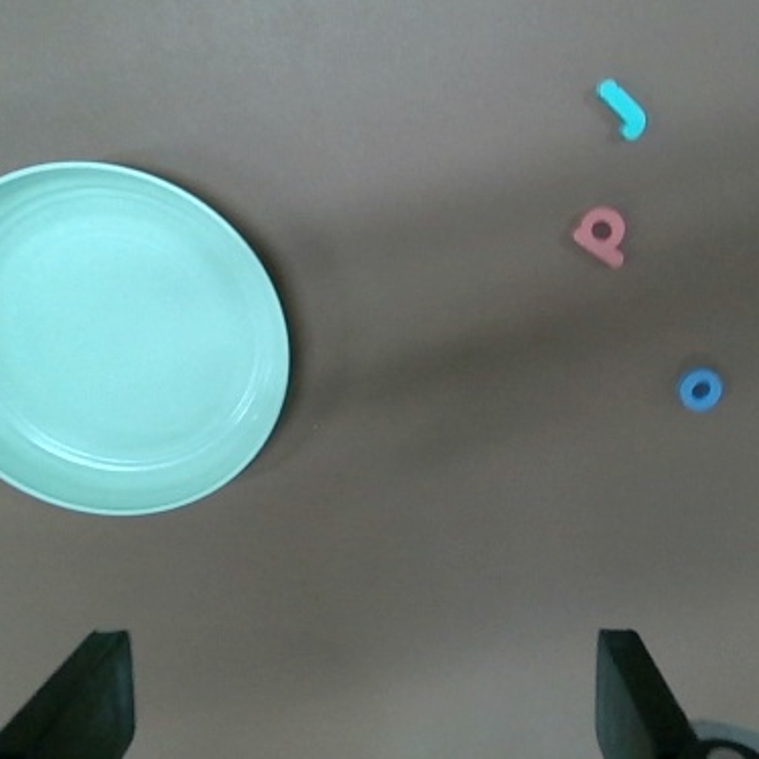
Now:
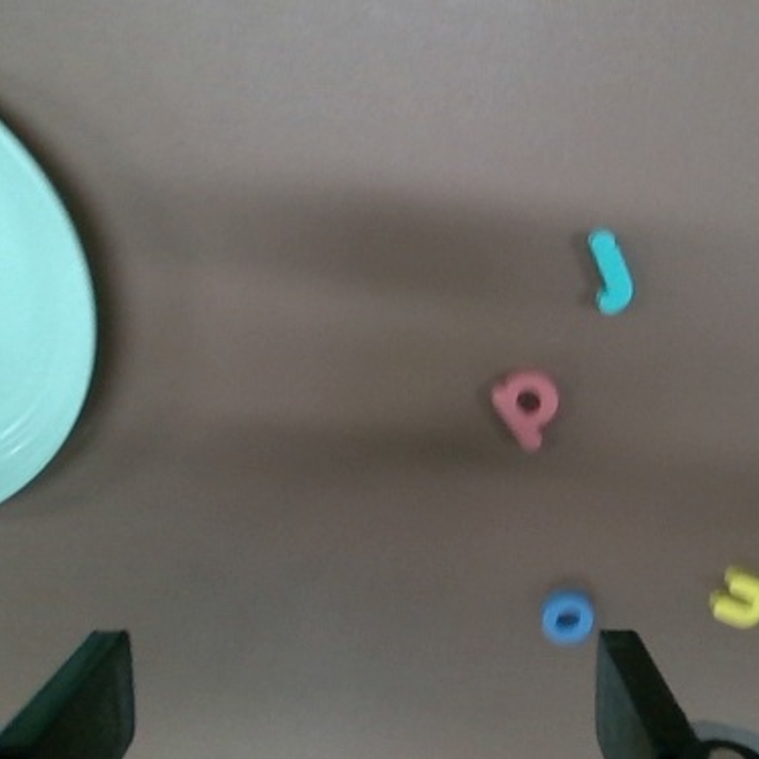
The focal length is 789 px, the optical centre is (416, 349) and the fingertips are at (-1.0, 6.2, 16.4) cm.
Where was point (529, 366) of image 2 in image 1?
[592, 204]
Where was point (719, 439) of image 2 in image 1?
out of view
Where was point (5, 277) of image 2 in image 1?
[202, 293]
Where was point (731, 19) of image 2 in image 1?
out of view
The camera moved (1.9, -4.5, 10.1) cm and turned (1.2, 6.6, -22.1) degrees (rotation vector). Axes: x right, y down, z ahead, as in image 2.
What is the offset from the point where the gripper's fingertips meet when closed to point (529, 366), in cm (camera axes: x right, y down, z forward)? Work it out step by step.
In image 1: (592, 204)
Lens distortion: small
Corrected for the turn = (592, 204) rotated by (-1.2, -6.6, 22.1) degrees = (538, 281)
Disparity in y = 281 - 366 = -85 px
Pixels from centre = 281 - 349 = -68 px
Depth = (focal length * move down - pixels from centre * move ahead) / disparity = (789 * (-4.5) - (-68) * 10.1) / (-85) = (-3550.5 - (-686.8)) / (-85) = -2863.7 / (-85) = 33.7 cm
Right of the camera = (x - centre x) * depth / focal length = (529 - 416) * 33.7 / 789 = 4.8 cm
Down from the camera = (y - centre y) * depth / focal length = (366 - 349) * 33.7 / 789 = 0.7 cm
From the fingertips = (right, down, depth) - fingertips = (4.8, 0.7, 33.7) - (-1.0, 6.2, 16.4) = (5.8, -5.5, 17.3) cm
If I closed now, would that point be between the fingertips? no
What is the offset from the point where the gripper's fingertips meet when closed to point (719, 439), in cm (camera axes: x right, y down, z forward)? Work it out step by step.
In image 1: out of view, so can't triangulate
Depth by eye ~ 35.0 cm
Right of the camera = (x - centre x) * depth / focal length = (719 - 416) * 35.0 / 789 = 13.4 cm
Down from the camera = (y - centre y) * depth / focal length = (439 - 349) * 35.0 / 789 = 4.0 cm
From the fingertips = (right, down, depth) - fingertips = (13.4, 4.0, 35.0) - (-1.0, 6.2, 16.4) = (14.4, -2.2, 18.6) cm
If I closed now, would that point be between the fingertips? no
